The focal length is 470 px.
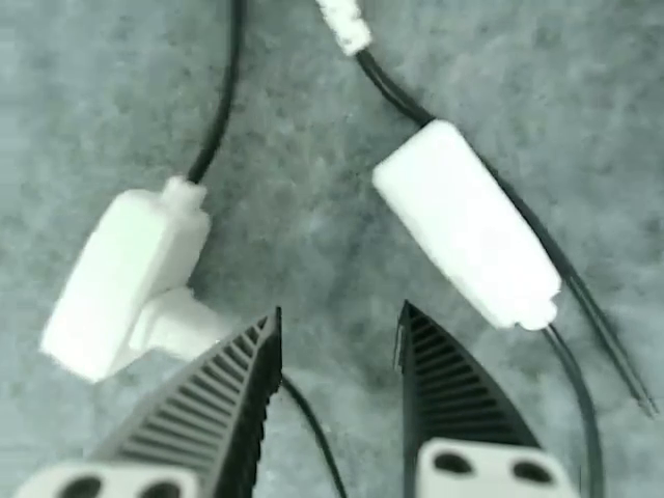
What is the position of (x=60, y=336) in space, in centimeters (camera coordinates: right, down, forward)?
(-7.1, 2.3, 12.5)

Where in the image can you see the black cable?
(312, 425)

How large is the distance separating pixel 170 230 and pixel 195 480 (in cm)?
7.0

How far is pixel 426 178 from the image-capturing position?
0.111 meters

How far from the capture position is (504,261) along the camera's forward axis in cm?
11.1

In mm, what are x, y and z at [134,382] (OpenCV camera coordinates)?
(-67, 45, 160)

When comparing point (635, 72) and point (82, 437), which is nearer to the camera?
point (635, 72)

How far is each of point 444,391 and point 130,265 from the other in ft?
0.277

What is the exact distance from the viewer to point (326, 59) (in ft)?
0.448

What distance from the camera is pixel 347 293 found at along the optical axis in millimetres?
144

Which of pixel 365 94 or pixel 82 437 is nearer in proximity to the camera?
pixel 365 94

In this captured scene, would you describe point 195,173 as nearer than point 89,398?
Yes

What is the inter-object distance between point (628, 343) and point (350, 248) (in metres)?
0.084

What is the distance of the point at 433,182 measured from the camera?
0.111 meters

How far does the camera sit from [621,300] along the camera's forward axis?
0.132 m

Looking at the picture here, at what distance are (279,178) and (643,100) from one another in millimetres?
102

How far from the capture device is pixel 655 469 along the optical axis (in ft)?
0.447

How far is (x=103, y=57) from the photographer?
147 mm
